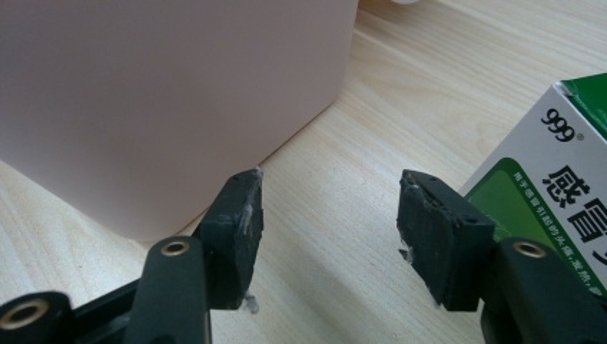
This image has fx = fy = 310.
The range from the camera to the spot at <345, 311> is 13.0cm.
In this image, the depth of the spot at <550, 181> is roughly 10.0cm.
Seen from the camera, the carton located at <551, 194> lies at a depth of 10.1cm.
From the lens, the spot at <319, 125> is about 18.2cm away.
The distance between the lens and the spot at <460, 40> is 22.4cm.
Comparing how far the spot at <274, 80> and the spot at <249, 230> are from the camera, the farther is the spot at <274, 80>.
